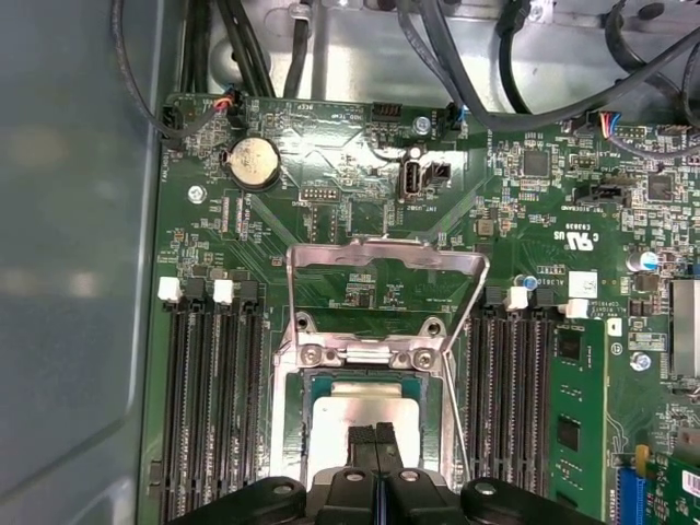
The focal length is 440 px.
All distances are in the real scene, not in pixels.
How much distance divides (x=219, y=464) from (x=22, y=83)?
0.146m

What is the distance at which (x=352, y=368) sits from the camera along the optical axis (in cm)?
17.8

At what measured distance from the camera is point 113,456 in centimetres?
15.6

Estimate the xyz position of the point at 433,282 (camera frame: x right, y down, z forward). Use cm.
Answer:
(3.7, 0.7, 18.6)

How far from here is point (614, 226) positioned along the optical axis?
0.192m

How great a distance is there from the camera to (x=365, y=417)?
17.2 centimetres

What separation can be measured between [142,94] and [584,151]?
18.8cm

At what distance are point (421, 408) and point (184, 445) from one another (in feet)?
0.321

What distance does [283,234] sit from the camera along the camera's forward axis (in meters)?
0.183

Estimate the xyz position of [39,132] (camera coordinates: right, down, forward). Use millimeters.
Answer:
(-79, -34, 110)

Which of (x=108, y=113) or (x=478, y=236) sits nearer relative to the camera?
(x=108, y=113)

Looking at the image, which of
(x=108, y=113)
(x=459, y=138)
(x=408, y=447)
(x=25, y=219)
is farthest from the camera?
(x=459, y=138)

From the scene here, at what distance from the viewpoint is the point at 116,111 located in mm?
149

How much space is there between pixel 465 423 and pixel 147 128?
0.178 meters

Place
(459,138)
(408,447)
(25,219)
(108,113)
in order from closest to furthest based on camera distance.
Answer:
1. (25,219)
2. (108,113)
3. (408,447)
4. (459,138)

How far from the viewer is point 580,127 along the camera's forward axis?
0.187 metres

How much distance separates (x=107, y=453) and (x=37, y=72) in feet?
0.406

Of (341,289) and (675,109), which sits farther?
(675,109)

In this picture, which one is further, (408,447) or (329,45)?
(329,45)

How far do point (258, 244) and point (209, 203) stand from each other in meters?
0.027

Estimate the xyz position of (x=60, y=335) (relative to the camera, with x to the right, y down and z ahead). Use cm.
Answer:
(-8.2, 2.0, 12.3)

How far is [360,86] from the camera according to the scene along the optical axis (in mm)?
203

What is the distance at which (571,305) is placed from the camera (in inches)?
6.65
